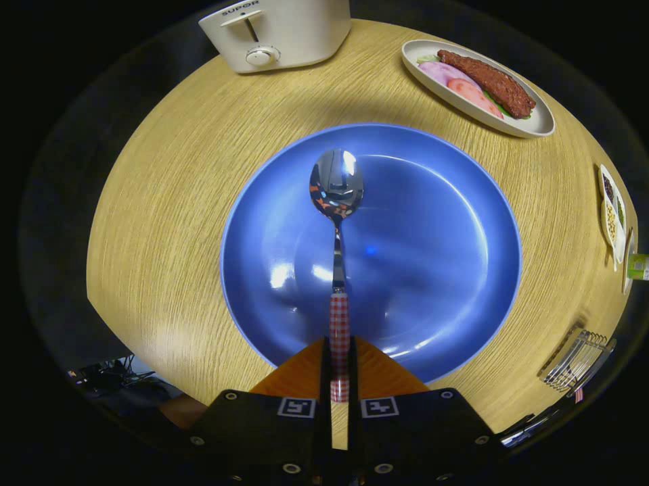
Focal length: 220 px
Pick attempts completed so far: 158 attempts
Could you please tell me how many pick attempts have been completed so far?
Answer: 158 attempts.
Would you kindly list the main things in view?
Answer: Spoon, blue plate, white appliance, dish of food, wire rack, table, gripper.
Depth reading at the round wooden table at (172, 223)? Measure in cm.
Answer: 18.1 cm
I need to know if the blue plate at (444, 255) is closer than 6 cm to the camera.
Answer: no
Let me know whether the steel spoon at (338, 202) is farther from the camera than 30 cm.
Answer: no
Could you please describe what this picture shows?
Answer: A gripper holds a spoon with a checked handle over a large blue plate on a wooden table, with a white appliance and a dish of food nearby.
